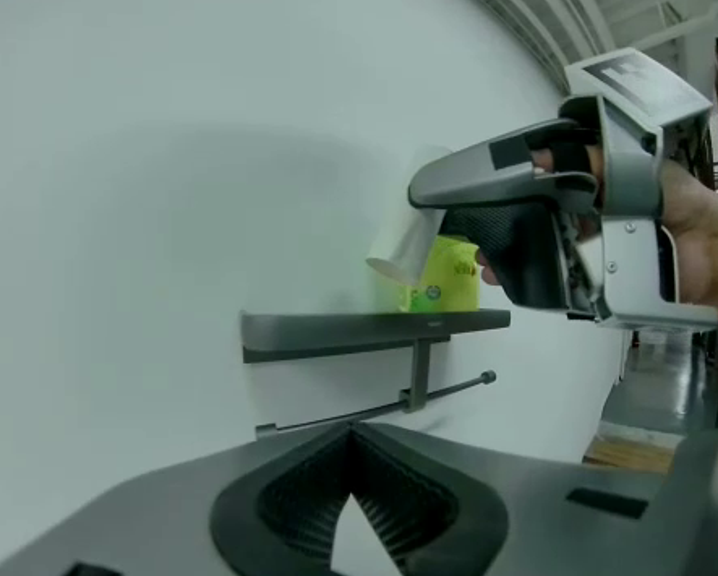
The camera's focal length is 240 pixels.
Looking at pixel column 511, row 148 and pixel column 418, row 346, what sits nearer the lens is pixel column 511, row 148.
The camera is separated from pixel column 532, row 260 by 15.8 centimetres.
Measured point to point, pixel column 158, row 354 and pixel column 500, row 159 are 28.8 centimetres apart.
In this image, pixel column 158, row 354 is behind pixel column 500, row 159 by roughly 4.9 centimetres.
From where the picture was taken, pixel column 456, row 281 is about 22.6 centimetres away.
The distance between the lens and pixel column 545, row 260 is 15.1 centimetres.
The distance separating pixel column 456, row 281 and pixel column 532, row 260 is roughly 7.7 centimetres.
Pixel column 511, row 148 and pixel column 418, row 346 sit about 15.8 centimetres from each other.
